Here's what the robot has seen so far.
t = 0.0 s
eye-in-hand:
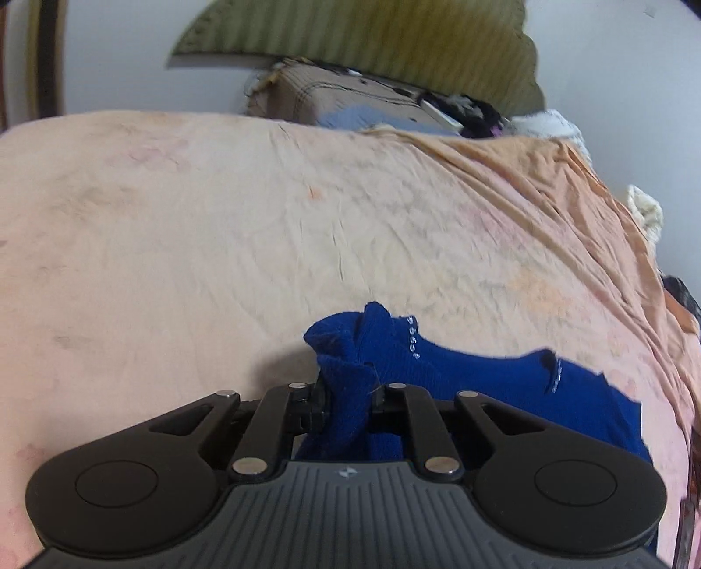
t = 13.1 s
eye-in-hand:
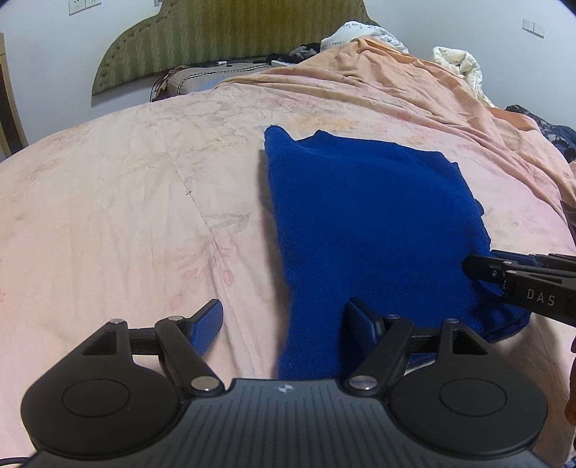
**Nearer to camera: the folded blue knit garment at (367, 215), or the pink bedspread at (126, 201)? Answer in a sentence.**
In the depth comparison of the folded blue knit garment at (367, 215) and the pink bedspread at (126, 201), the closer one is the folded blue knit garment.

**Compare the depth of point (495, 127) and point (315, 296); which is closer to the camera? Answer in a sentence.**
From the camera's viewpoint, the closer of point (495, 127) and point (315, 296) is point (315, 296).

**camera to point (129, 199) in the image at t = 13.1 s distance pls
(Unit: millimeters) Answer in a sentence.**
The distance from the camera to point (129, 199) in the image at t = 13.1 s comes out to 260 millimetres.

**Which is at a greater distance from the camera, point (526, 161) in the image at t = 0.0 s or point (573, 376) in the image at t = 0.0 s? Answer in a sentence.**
Depth comparison of point (526, 161) in the image at t = 0.0 s and point (573, 376) in the image at t = 0.0 s: the farther is point (526, 161) in the image at t = 0.0 s.

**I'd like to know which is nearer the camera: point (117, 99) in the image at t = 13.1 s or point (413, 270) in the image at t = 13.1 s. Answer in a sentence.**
In the comparison between point (117, 99) in the image at t = 13.1 s and point (413, 270) in the image at t = 13.1 s, the closer to the camera is point (413, 270) in the image at t = 13.1 s.

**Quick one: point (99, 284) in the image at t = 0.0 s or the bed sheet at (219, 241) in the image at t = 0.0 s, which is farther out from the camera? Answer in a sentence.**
Looking at the bed sheet at (219, 241) in the image at t = 0.0 s and point (99, 284) in the image at t = 0.0 s, the one further back is the bed sheet at (219, 241) in the image at t = 0.0 s.

